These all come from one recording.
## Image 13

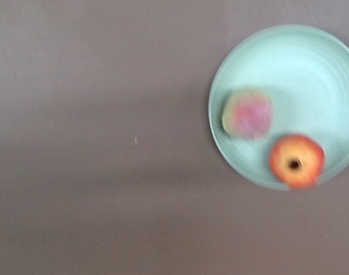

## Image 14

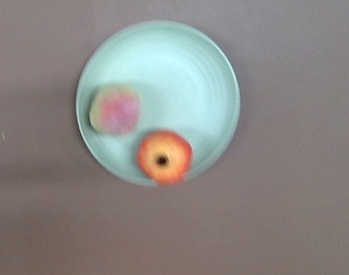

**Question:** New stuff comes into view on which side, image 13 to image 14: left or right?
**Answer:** right

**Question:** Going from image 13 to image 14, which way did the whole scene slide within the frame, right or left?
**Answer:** left

